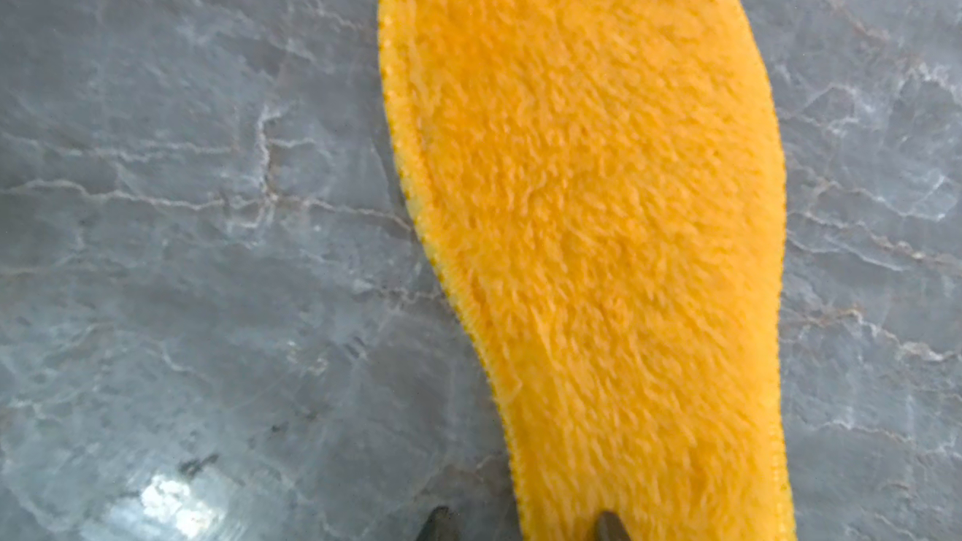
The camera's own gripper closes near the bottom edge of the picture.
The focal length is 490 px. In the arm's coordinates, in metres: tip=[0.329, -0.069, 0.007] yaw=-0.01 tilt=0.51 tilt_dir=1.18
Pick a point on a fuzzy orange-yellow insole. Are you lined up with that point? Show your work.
Fuzzy orange-yellow insole: pixel (581, 104)
Where the gripper would land: (523, 537)
Error right in the image ≈ 0.011 m
Error up in the image ≈ 0.078 m
Image right, in the arm's axes = (cos(yaw), sin(yaw)) = (cos(-0.01), sin(-0.01)) = (1.000, -0.010)
Image up, in the arm's axes = (-sin(yaw), cos(yaw)) = (0.010, 1.000)
Move = error right × image right + error up × image up = 0.011 × (1.000, -0.010) + 0.078 × (0.010, 1.000) = (0.012, 0.078) m
Target = tip + move = (0.329, -0.069) + (0.012, 0.078) = (0.341, 0.009) m
Distance to move = √(0.012² + 0.078²) = 0.079 m
Lined up (within 0.02 m)? 0.079 ≥ 0.02, so no
